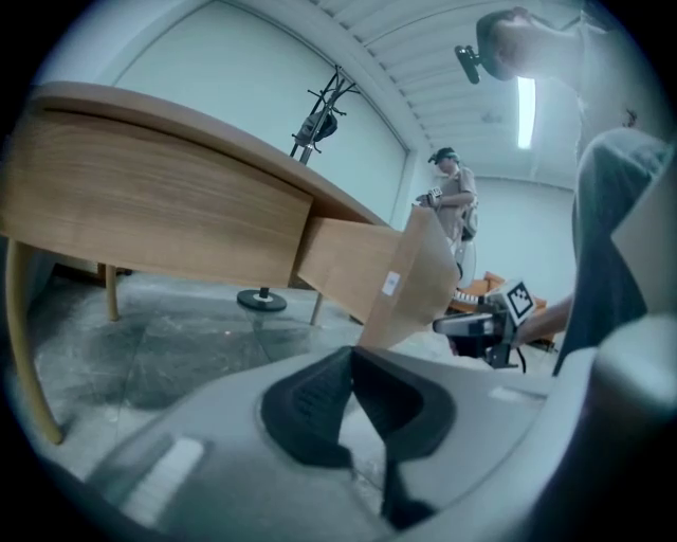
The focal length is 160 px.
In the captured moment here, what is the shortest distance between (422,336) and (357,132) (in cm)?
218.2

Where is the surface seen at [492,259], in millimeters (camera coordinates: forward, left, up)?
(2162, -2494, 145)

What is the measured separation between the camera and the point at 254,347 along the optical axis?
458 mm

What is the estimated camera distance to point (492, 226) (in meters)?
2.187

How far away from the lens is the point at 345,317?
3.354 feet

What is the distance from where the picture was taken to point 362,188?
72.16 inches

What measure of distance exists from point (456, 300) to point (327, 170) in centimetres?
224.7

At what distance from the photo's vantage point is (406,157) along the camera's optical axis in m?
2.337

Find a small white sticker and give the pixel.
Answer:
(390,283)

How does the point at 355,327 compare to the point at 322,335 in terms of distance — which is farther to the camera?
the point at 355,327

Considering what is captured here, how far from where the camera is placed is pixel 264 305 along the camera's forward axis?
0.768m

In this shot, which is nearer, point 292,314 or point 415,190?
point 292,314

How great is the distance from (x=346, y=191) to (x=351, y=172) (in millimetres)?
247

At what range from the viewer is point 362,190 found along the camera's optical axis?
6.028 ft

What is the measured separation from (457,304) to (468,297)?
170mm

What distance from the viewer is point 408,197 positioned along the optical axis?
2.268 meters

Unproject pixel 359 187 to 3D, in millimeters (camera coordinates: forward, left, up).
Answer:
(1793, -159, 964)

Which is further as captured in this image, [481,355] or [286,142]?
[286,142]
